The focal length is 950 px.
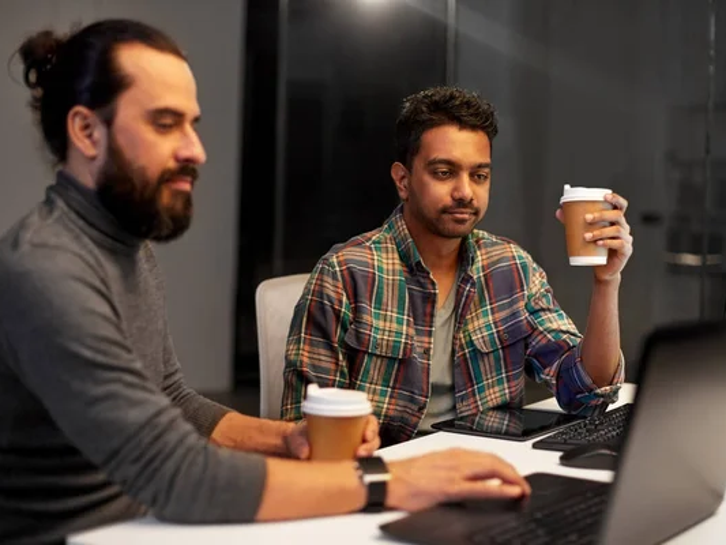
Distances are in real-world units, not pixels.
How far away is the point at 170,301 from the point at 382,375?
96.4 inches

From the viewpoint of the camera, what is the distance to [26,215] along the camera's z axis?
1.32m

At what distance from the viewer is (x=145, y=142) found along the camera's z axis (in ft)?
4.44

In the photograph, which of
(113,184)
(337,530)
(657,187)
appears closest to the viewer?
(337,530)

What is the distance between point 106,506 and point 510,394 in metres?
1.04

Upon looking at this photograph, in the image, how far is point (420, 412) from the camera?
205cm

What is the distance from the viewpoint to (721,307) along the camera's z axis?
3.87 m

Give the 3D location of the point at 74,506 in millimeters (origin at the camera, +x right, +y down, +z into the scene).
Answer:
(-407, 330, 1351)

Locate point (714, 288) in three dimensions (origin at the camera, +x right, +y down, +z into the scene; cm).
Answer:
(143, 6, 388)

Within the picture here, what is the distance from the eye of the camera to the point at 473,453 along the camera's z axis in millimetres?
1219

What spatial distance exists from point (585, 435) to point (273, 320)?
2.60ft

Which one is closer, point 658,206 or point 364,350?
point 364,350

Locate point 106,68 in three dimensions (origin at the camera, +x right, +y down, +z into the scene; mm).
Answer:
(-360, -286, 1346)

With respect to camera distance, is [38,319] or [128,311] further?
[128,311]

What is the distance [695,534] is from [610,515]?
11.3 inches

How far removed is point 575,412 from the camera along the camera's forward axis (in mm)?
1949

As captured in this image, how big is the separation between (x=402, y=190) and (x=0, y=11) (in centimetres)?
210

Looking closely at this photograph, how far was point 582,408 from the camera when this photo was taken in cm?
196

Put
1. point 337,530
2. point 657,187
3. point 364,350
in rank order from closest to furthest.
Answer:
point 337,530, point 364,350, point 657,187

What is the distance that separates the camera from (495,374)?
2101 millimetres

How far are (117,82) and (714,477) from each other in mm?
962

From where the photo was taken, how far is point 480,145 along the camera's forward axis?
7.24 ft

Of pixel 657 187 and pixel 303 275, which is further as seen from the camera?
pixel 657 187
